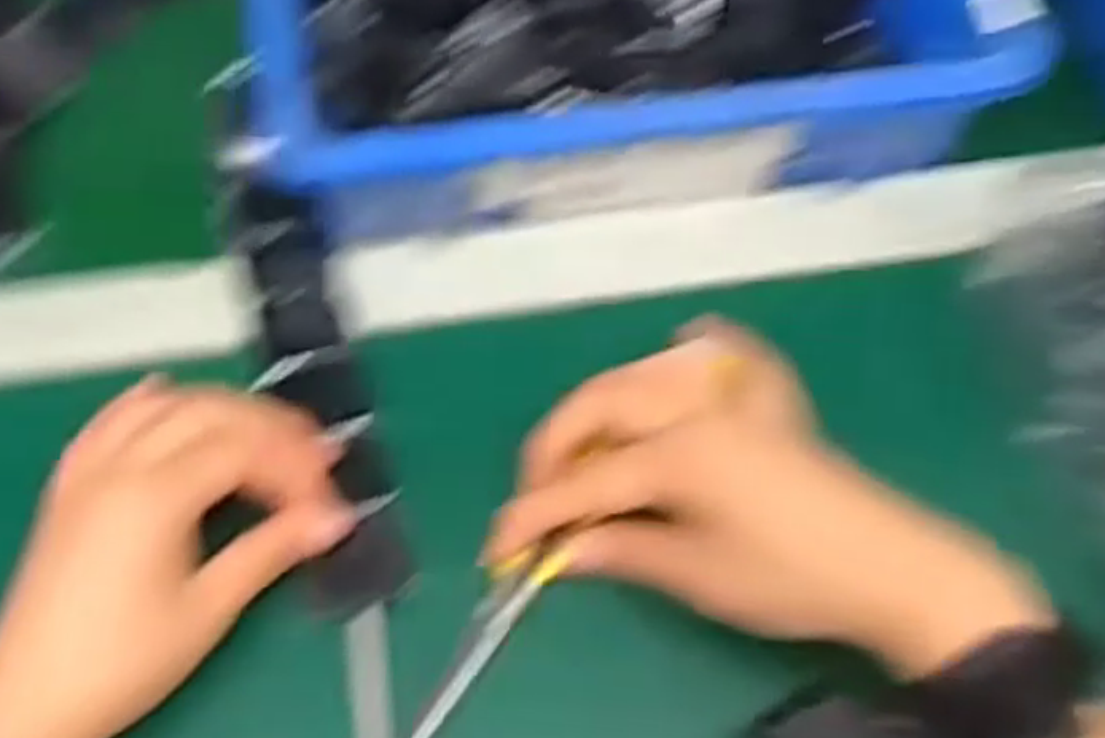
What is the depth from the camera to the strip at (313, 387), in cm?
43.5
